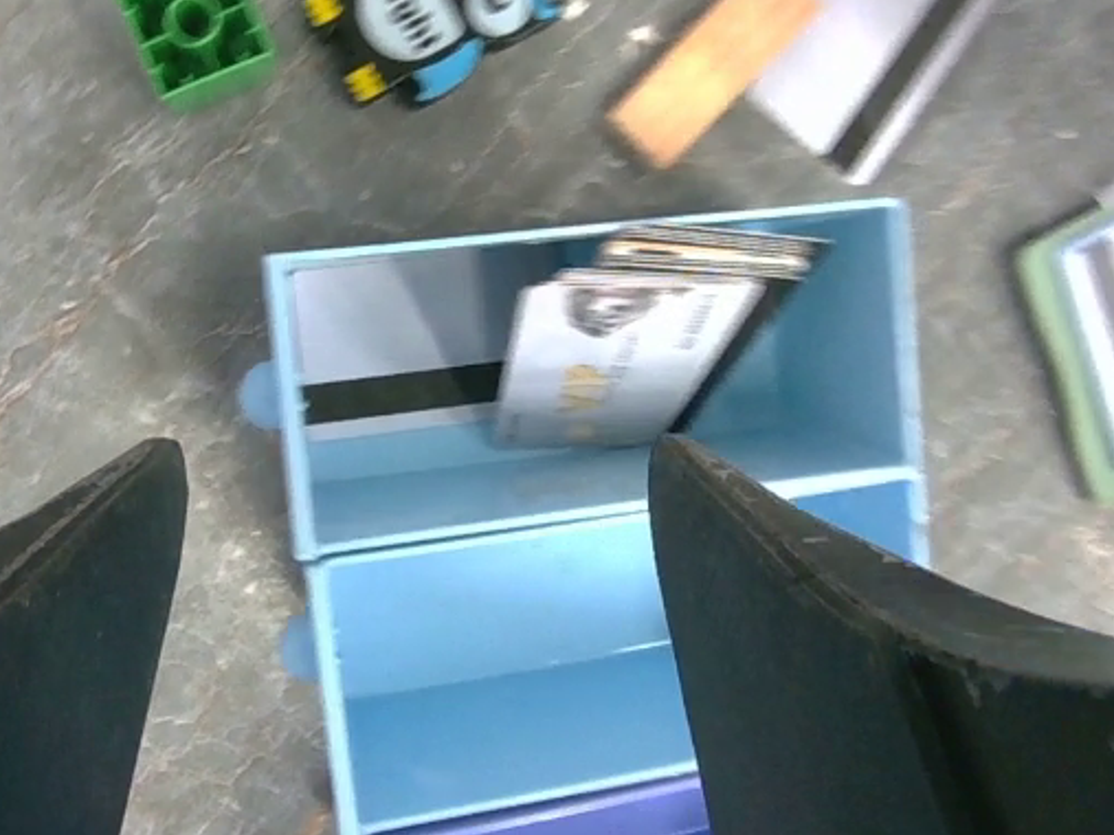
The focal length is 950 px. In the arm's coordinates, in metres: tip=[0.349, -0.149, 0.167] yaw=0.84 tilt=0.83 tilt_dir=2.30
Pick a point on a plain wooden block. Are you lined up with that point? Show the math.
Plain wooden block: pixel (756, 16)
Where the gripper would land, going straight down: (360, 367)
Offset right in the image ≈ 0.126 m
Offset up in the image ≈ 0.110 m
Image right, in the arm's axes = (cos(yaw), sin(yaw)) = (cos(0.84), sin(0.84)) = (0.667, 0.745)
Image up, in the arm's axes = (-sin(yaw), cos(yaw)) = (-0.745, 0.667)
Move = offset right · image right + offset up · image up = 0.126 · (0.667, 0.745) + 0.110 · (-0.745, 0.667) = (0.002, 0.167) m
Goal = tip + move = (0.349, -0.149) + (0.002, 0.167) = (0.351, 0.018) m
Length of the move = √(0.002² + 0.167²) = 0.167 m
Lined up (within 0.02 m)? 0.167 ≥ 0.02, so no
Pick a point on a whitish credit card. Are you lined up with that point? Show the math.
Whitish credit card: pixel (620, 335)
Where the gripper would land, going straight down: (360, 367)
Offset right in the image ≈ 0.067 m
Offset up in the image ≈ 0.012 m
Image right, in the arm's axes = (cos(yaw), sin(yaw)) = (cos(0.84), sin(0.84)) = (0.667, 0.745)
Image up, in the arm's axes = (-sin(yaw), cos(yaw)) = (-0.745, 0.667)
Move = offset right · image right + offset up · image up = 0.067 · (0.667, 0.745) + 0.012 · (-0.745, 0.667) = (0.036, 0.058) m
Goal = tip + move = (0.349, -0.149) + (0.036, 0.058) = (0.385, -0.091) m
Length of the move = √(0.036² + 0.058²) = 0.068 m
Lined up (within 0.02 m)? 0.068 ≥ 0.02, so no
